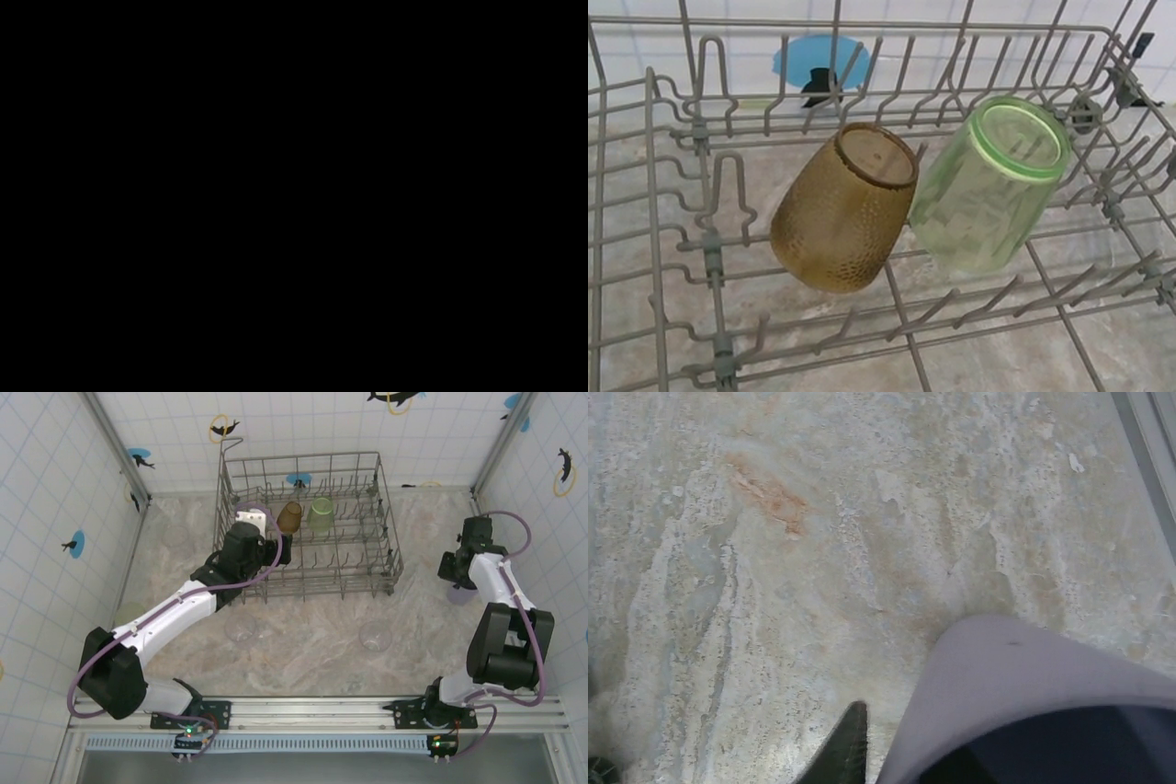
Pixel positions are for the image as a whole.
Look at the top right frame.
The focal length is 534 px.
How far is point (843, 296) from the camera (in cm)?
37.6
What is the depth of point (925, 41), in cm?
49.9
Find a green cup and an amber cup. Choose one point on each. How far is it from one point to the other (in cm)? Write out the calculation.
Green cup: pixel (989, 182), depth ~ 30.1 cm
Amber cup: pixel (845, 208), depth ~ 27.6 cm
Gap in the image plane ~ 7.9 cm
Depth gap = 30.1 - 27.6 = 2.5 cm
Straight-line distance = sqrt(gap in the image plane**2 + depth gap**2) = sqrt(7.9**2 + 2.5**2) = 8.3 cm
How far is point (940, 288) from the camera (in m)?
0.396
